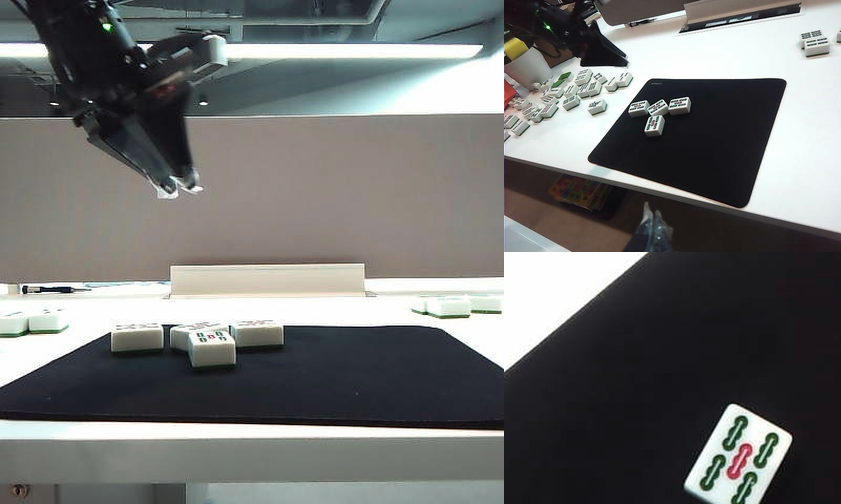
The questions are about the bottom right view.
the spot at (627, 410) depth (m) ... 0.268
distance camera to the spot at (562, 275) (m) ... 0.293
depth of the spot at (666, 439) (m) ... 0.264
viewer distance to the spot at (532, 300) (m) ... 0.288
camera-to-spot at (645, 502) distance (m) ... 0.254
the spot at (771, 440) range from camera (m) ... 0.241
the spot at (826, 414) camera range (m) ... 0.267
